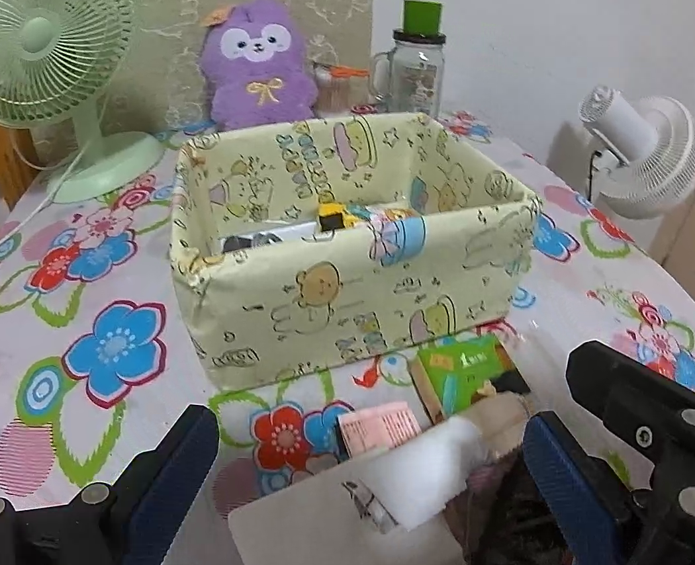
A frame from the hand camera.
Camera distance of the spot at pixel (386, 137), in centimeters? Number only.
30.7
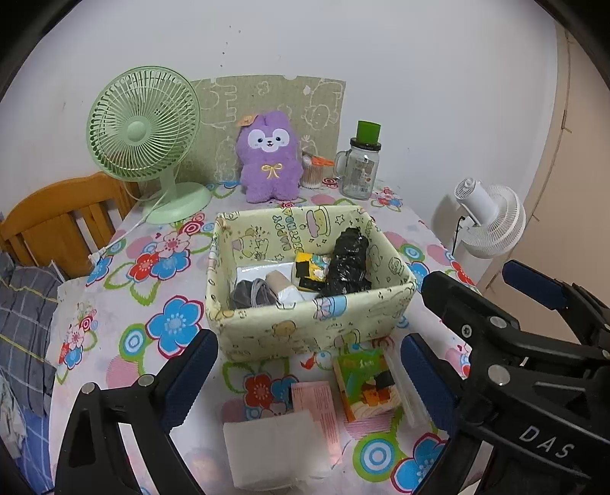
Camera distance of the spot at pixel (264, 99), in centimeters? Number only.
44.6
